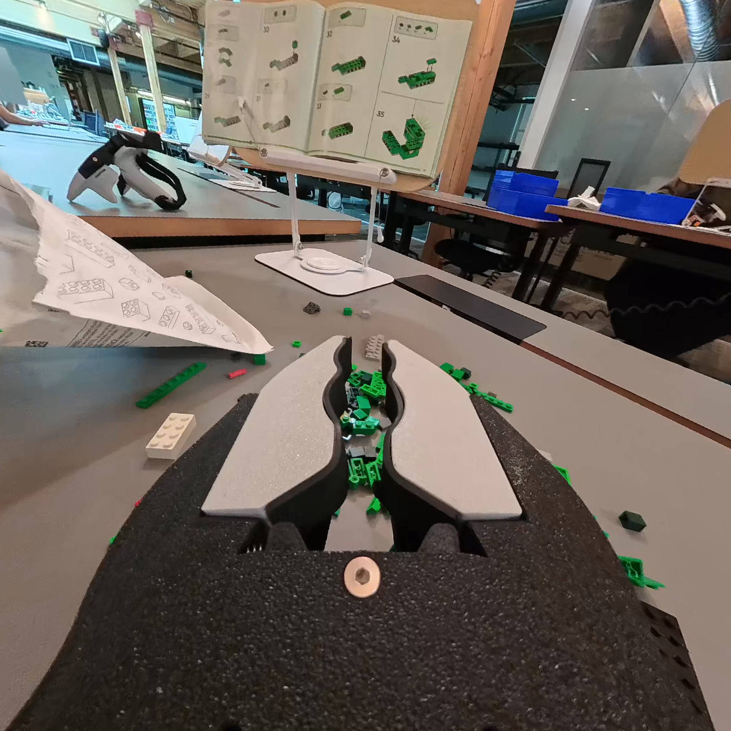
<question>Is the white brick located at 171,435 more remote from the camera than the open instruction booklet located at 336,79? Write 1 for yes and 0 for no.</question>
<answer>0</answer>
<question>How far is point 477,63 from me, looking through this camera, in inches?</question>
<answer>Point 477,63 lies at roughly 87.7 in from the camera.</answer>
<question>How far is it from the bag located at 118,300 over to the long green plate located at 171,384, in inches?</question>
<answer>The long green plate located at 171,384 lies at a distance from the bag located at 118,300 of about 2.9 in.</answer>
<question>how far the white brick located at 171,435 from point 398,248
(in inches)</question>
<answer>Point 398,248 lies at a distance from the white brick located at 171,435 of about 99.4 in.</answer>
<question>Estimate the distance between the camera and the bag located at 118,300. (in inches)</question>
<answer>The bag located at 118,300 appears at a camera distance of 8.1 in.</answer>
